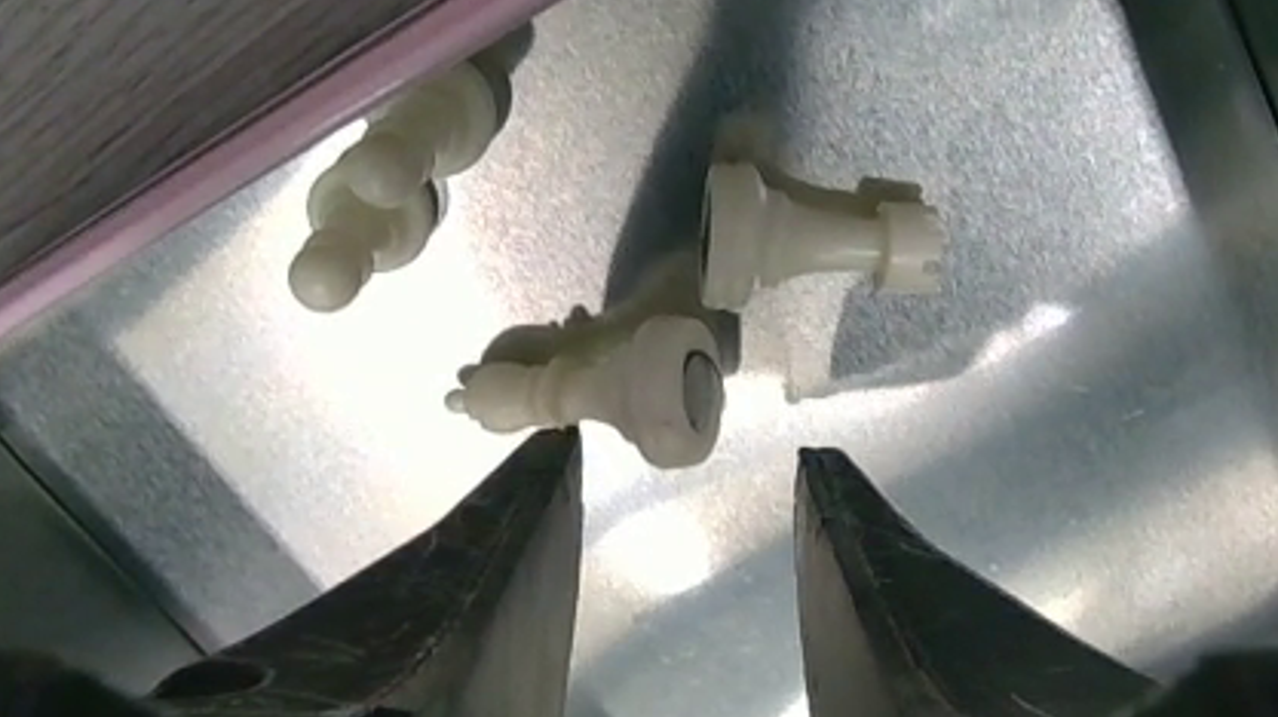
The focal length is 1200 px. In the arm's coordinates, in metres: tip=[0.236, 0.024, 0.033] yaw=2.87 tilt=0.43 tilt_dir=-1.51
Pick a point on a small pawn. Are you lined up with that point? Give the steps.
Small pawn: pixel (773, 231)
Where the gripper would land: (689, 449)
Gap right in the picture ~ 0.010 m
Gap up in the picture ~ 0.030 m
Picture right, in the arm's axes = (cos(yaw), sin(yaw)) = (cos(2.87), sin(2.87)) = (-0.963, 0.268)
Picture up, in the arm's axes = (-sin(yaw), cos(yaw)) = (-0.268, -0.963)
Move = gap right * picture right + gap up * picture up = 0.010 * (-0.963, 0.268) + 0.030 * (-0.268, -0.963) = (-0.018, -0.026) m
Target = tip + move = (0.236, 0.024) + (-0.018, -0.026) = (0.218, -0.002) m
Length of the move = sqrt((-0.018)**2 + (-0.026)**2) = 0.032 m
Lined up (within 0.02 m)? 0.032 >= 0.02, so no
